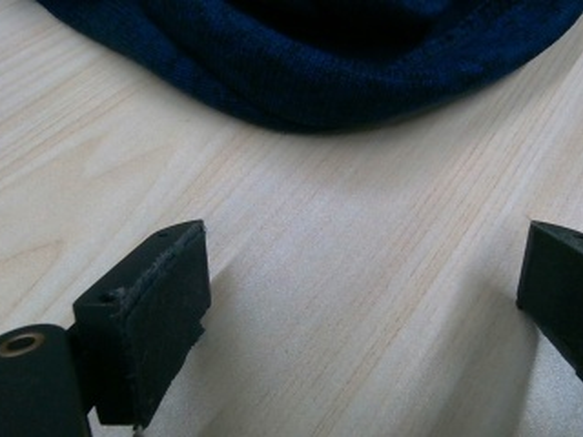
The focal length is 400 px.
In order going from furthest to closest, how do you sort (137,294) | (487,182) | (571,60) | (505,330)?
(571,60) → (487,182) → (505,330) → (137,294)

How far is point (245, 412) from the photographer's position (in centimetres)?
9.8

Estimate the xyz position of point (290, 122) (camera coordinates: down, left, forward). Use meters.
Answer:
(-0.033, 0.000, 0.136)

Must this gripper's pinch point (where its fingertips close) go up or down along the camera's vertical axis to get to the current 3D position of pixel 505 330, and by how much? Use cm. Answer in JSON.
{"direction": "down", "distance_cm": 2.2}

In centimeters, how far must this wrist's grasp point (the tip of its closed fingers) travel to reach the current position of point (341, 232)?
0.8

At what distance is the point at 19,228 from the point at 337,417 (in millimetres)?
109

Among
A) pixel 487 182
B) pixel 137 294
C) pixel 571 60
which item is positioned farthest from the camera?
pixel 571 60

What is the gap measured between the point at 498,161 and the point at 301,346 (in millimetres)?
86

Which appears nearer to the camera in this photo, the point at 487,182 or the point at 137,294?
the point at 137,294

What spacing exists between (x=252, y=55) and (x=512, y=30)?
0.298ft

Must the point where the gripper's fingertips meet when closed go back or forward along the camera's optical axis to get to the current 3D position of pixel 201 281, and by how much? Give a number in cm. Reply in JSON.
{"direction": "back", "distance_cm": 2.3}

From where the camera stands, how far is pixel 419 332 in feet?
0.333

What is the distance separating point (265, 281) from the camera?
0.368ft

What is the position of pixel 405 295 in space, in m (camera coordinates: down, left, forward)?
(0.021, -0.031, 0.106)

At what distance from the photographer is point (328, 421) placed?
0.095 meters

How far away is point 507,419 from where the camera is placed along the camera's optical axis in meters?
0.090

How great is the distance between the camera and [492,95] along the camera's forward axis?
0.136m

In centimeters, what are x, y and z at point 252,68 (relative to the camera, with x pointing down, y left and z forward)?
(-4.8, 1.2, 12.9)

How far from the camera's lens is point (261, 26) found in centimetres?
12.8

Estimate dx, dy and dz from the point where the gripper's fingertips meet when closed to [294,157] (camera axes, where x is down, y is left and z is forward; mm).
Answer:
(-28, 20, 19)

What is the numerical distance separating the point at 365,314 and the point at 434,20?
0.103m

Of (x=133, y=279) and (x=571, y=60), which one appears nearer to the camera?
(x=133, y=279)

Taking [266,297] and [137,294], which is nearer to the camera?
[137,294]

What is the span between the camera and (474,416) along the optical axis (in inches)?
3.60

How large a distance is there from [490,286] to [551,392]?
0.029 metres

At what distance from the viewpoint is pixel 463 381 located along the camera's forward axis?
0.095m

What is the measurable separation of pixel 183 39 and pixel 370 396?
5.03 inches
